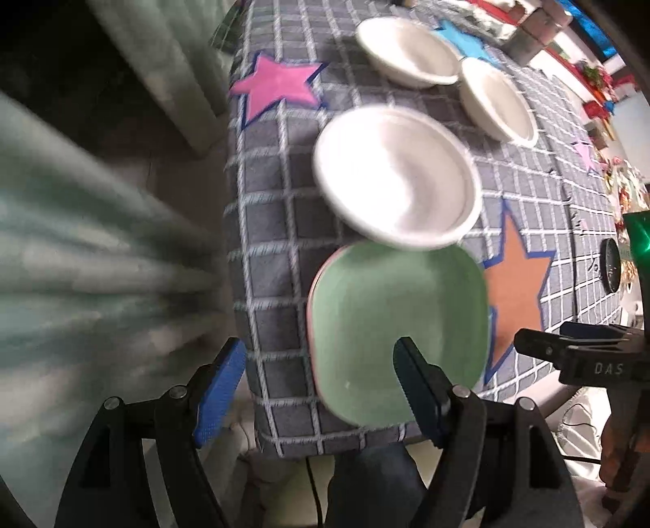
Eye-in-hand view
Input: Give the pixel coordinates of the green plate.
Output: (396, 325)
